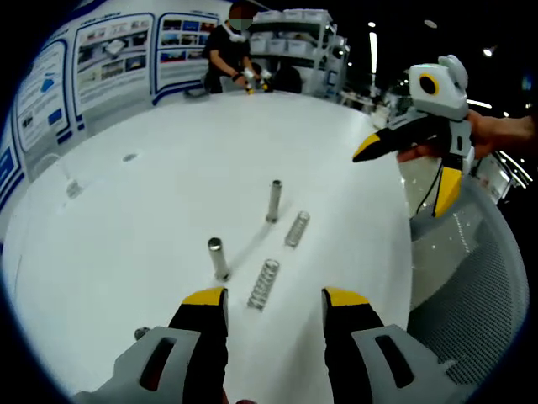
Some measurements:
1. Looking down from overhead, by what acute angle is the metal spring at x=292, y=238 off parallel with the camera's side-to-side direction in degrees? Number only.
63
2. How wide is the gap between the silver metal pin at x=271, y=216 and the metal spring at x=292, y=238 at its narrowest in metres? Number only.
0.02
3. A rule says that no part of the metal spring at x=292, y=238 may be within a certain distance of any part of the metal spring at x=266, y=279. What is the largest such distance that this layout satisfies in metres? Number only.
0.03
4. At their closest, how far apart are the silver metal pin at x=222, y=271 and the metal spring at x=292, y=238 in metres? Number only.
0.07
